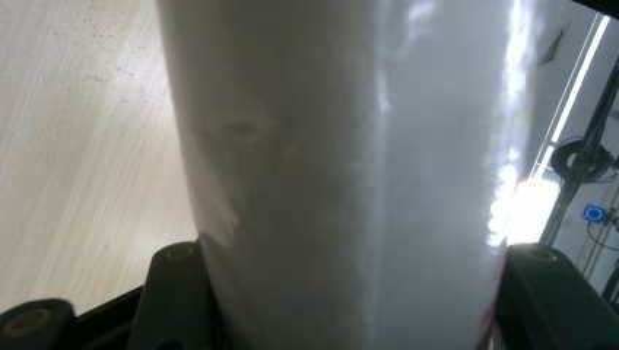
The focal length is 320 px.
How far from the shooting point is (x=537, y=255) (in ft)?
0.23

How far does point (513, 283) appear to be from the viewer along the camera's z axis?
65 mm

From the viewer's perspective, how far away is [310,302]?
0.06 m

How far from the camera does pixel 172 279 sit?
68mm

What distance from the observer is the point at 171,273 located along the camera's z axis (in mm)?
70

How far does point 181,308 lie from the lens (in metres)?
0.06

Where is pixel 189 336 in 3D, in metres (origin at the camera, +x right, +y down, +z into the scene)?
(-0.021, 0.028, 0.054)

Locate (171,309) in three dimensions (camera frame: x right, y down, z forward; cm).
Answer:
(-2.6, 2.6, 6.0)

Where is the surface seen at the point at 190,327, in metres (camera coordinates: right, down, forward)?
(-0.021, 0.027, 0.056)

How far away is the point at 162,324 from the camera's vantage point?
0.184 feet

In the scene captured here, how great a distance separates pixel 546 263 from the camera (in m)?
0.07

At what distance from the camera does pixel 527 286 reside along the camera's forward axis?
0.06 meters
